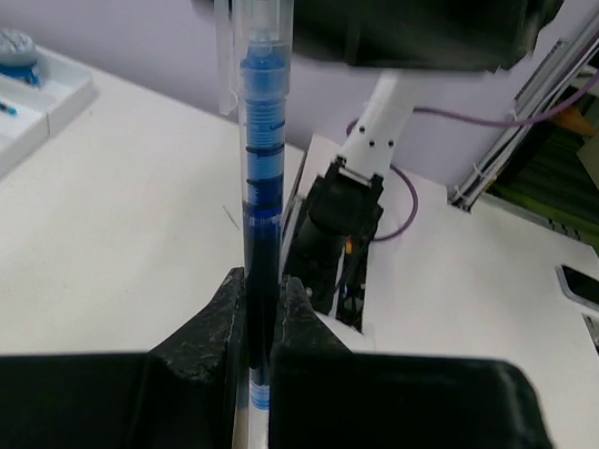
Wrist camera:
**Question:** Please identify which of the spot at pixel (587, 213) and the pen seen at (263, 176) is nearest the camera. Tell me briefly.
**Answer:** Should be the pen seen at (263, 176).

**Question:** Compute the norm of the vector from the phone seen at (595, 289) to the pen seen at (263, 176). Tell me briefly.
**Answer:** They're about 33.4 inches apart.

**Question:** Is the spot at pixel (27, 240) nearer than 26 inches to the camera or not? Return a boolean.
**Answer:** true

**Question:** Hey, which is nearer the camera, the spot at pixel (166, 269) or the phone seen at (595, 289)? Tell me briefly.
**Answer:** The spot at pixel (166, 269) is in front.

